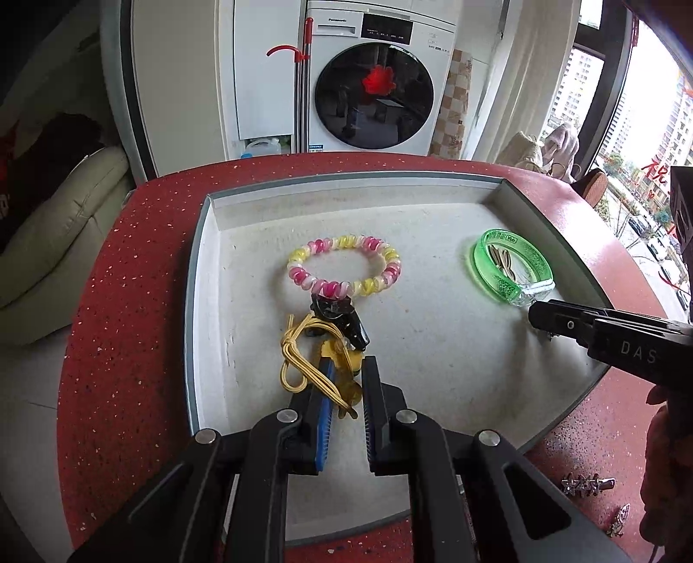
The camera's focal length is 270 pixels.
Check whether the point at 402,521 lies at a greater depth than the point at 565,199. No
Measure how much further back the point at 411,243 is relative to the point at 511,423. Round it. 0.08 m
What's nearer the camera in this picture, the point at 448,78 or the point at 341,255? The point at 341,255
